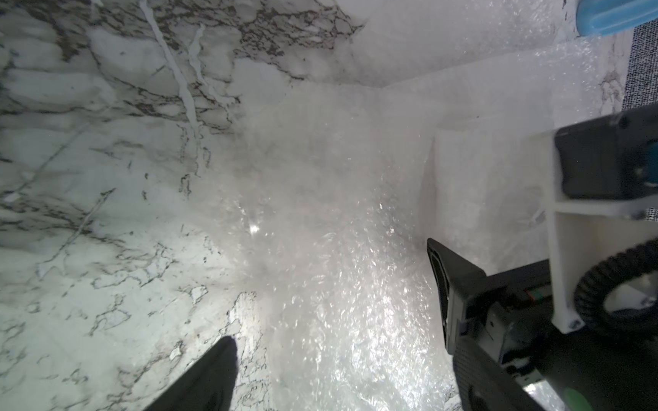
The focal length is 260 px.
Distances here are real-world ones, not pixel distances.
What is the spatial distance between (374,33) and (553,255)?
168 millimetres

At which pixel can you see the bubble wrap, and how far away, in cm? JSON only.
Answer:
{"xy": [343, 248], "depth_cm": 19.2}

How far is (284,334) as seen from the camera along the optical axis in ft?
0.587

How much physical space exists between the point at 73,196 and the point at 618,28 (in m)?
0.550

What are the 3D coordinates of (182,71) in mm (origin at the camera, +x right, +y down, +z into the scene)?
(-74, -63, 134)

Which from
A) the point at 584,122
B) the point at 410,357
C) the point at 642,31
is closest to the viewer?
the point at 584,122

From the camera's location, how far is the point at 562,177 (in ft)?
0.313

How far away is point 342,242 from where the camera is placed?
0.192 metres

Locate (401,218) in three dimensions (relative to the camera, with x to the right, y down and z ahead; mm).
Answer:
(63, 10, 217)

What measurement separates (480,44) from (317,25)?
0.171 metres

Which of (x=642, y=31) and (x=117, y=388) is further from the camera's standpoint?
(x=642, y=31)

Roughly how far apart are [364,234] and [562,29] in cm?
36.8

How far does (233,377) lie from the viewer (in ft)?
0.315

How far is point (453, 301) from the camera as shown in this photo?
14.9cm

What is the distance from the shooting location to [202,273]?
150mm

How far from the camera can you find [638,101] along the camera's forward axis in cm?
47.0

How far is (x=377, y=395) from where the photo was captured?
230 mm

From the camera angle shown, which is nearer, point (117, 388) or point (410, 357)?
point (117, 388)
